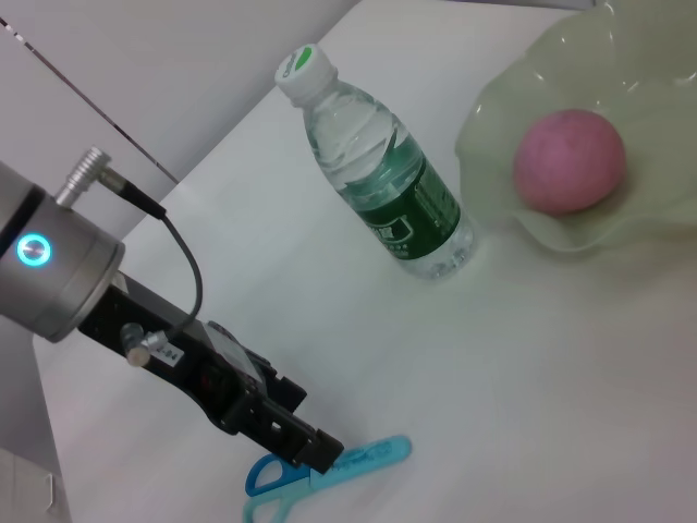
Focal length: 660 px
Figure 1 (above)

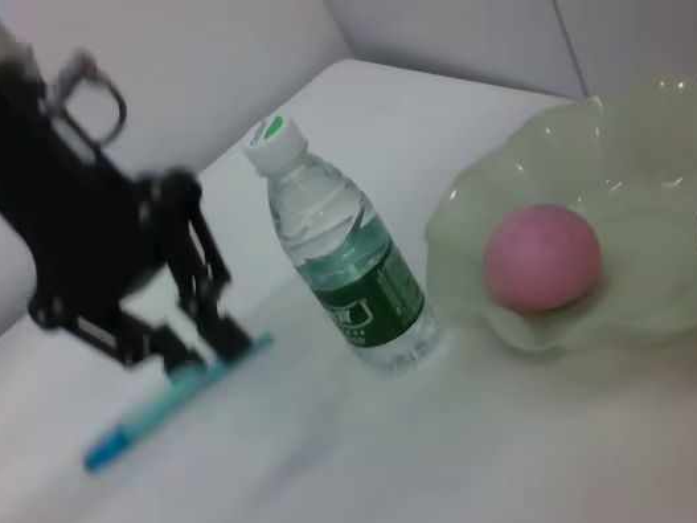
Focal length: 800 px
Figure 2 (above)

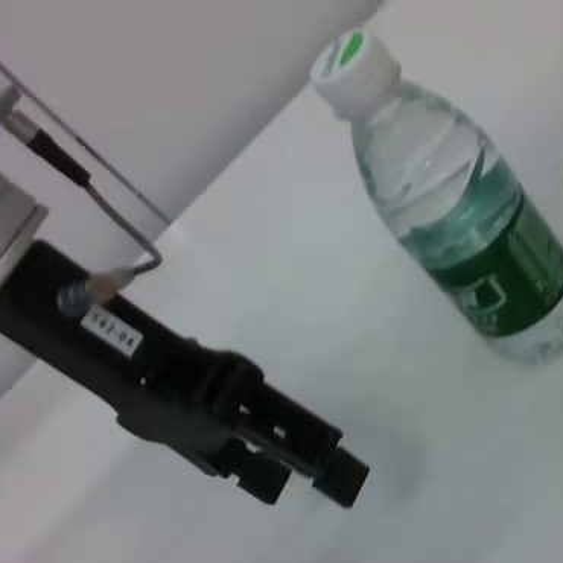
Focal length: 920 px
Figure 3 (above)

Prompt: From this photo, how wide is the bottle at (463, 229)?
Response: 5.8 cm

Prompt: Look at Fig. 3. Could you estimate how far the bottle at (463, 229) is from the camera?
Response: 39.0 cm

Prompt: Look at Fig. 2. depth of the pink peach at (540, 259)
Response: 44.5 cm

